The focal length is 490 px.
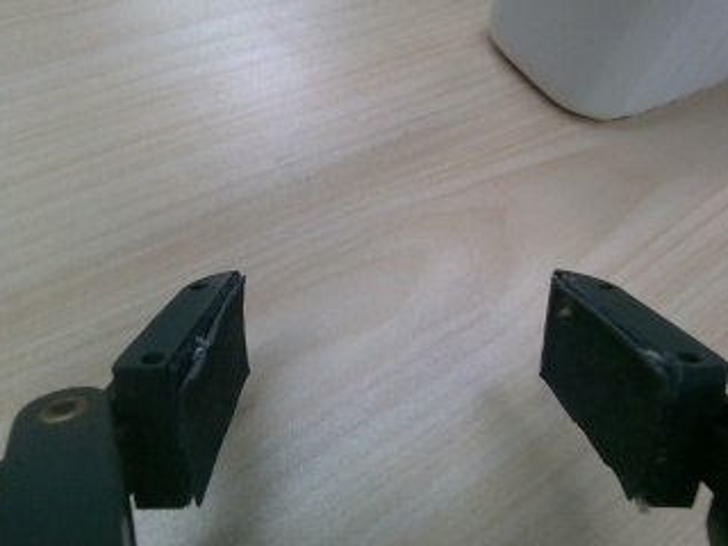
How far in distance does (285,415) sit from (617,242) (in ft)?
0.34

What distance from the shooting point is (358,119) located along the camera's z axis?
161mm

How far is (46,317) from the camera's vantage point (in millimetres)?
118

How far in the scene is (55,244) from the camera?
128 mm

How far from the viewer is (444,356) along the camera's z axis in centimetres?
12.0

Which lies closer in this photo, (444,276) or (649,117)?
(444,276)

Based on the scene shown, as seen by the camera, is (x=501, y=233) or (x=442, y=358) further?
(x=501, y=233)

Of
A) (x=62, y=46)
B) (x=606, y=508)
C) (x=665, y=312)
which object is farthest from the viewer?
(x=62, y=46)

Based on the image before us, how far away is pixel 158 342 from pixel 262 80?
0.405ft

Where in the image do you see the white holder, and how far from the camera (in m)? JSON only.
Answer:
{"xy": [651, 44], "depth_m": 0.141}

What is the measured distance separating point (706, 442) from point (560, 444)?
0.05 meters

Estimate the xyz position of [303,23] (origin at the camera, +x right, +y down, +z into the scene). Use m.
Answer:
(-0.023, -0.095, 0.186)

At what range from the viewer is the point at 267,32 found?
18.1cm

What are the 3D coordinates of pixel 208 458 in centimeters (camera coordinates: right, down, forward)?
(-2.4, 2.9, 7.5)

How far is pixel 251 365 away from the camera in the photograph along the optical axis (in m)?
0.12

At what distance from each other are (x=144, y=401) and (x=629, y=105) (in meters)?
0.17

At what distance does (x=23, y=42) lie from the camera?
0.553 ft

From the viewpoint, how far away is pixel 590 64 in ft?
0.50
